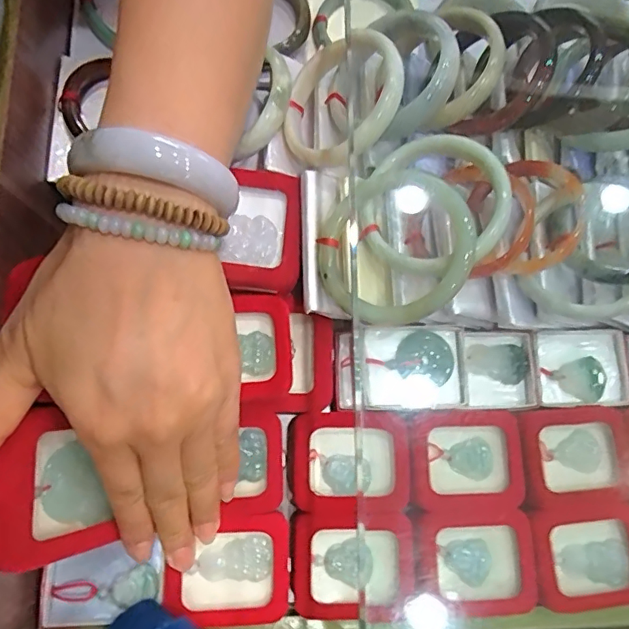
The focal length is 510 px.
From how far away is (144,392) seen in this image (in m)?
0.20

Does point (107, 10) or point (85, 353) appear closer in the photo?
point (85, 353)

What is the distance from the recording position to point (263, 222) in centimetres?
29.0

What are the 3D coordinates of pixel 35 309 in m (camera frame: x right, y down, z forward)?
(-0.107, -0.002, 0.194)

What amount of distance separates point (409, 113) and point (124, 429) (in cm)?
21.3

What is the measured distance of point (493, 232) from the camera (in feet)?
0.86

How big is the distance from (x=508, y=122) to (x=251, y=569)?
0.902ft

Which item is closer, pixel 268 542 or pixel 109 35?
pixel 268 542

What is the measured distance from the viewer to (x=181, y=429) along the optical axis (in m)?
0.21

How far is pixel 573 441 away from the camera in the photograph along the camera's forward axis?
293 mm

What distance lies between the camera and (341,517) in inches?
10.60

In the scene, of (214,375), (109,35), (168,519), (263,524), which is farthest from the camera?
(109,35)

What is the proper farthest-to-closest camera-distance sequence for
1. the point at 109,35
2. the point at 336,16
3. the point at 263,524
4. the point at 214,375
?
the point at 336,16, the point at 109,35, the point at 263,524, the point at 214,375

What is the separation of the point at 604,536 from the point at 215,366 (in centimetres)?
23.9

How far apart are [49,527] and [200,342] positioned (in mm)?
110

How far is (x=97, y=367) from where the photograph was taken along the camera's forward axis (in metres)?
0.19

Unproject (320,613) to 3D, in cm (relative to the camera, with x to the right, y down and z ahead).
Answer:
(0.3, 15.5, 26.3)

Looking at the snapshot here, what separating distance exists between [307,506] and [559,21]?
290mm

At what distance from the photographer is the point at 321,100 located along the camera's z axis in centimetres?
29.9

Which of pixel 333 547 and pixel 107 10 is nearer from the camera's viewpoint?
pixel 333 547

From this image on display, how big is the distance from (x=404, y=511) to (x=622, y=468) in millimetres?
132

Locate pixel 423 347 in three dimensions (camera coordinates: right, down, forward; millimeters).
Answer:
(62, 19, 291)

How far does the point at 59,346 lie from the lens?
193 millimetres
